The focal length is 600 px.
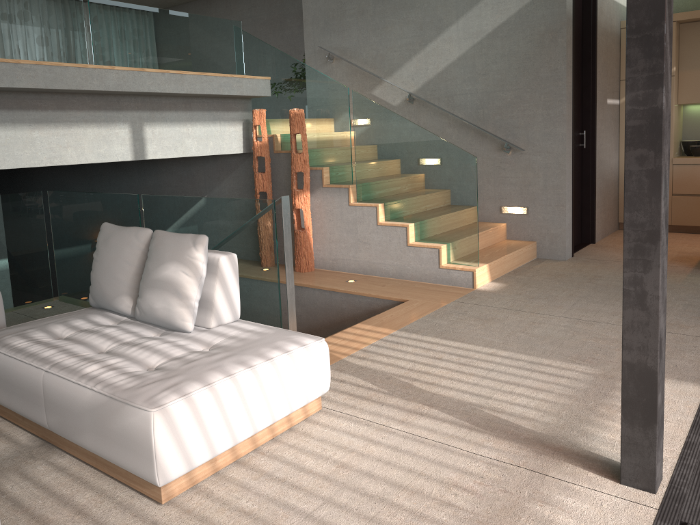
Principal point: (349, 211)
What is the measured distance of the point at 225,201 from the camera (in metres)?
3.84

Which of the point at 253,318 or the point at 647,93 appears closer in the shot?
the point at 647,93

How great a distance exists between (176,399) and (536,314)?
2.91 m

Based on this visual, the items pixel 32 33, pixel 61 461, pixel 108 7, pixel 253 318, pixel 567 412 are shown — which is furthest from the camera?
pixel 108 7

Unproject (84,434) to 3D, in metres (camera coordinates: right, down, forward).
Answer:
(-1.07, 0.90, 2.44)

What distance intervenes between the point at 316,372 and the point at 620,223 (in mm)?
6060

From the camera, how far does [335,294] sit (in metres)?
5.35

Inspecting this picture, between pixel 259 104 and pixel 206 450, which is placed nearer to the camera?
pixel 206 450

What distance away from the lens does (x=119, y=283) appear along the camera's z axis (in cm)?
335

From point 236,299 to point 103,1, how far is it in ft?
10.3

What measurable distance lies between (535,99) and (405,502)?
4.69 m

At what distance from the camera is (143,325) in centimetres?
320

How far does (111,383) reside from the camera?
240cm

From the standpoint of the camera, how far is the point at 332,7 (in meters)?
7.38

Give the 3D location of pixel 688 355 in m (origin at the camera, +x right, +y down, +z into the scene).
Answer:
(1.94, 0.83, 3.46)

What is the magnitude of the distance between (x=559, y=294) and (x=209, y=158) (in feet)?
13.6

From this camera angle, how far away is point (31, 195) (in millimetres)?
5149

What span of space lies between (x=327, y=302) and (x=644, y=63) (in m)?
3.82

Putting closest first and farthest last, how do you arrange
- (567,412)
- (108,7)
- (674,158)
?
(567,412) → (108,7) → (674,158)

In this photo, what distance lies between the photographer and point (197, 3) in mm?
12770

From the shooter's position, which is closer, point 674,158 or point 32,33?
point 32,33

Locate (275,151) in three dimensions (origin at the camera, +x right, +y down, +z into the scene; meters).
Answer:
(-0.78, -0.63, 6.32)

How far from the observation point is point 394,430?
2.74 m
